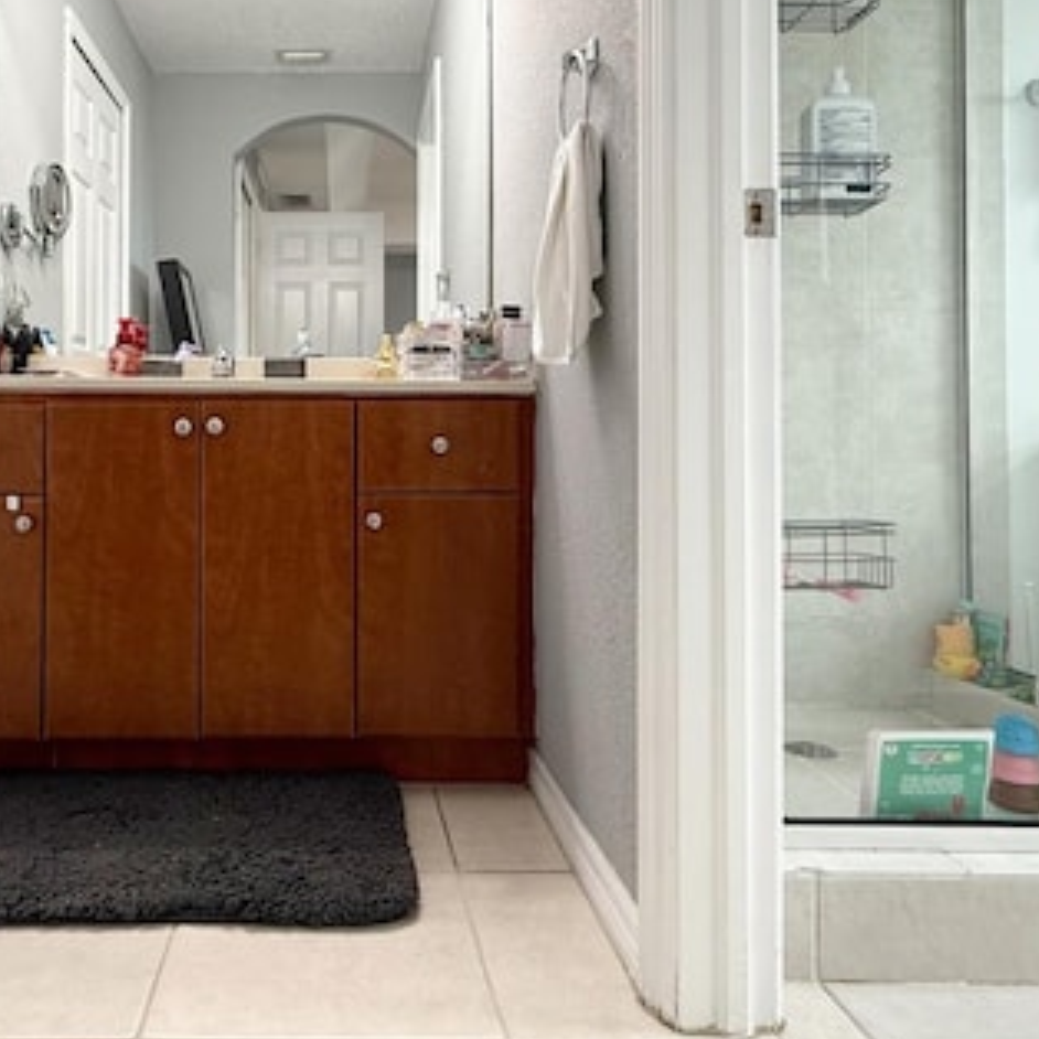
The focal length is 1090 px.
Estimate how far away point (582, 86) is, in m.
1.754
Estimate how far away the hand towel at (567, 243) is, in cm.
162.5
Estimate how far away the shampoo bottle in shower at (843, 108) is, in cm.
195.7
